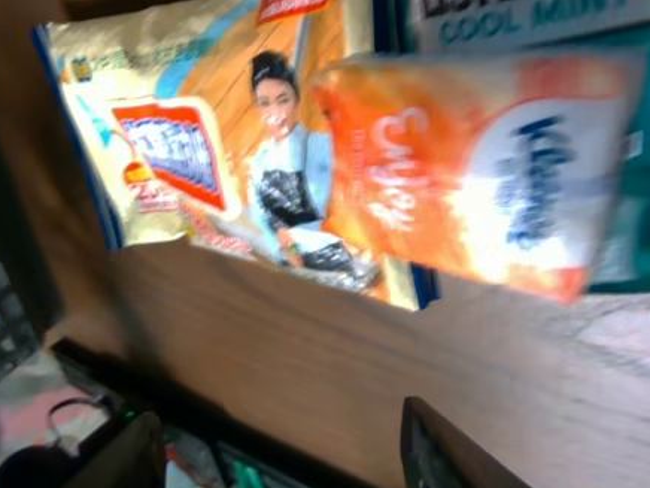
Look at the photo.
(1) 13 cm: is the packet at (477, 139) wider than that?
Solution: Nope
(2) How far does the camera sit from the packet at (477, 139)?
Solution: 103 mm
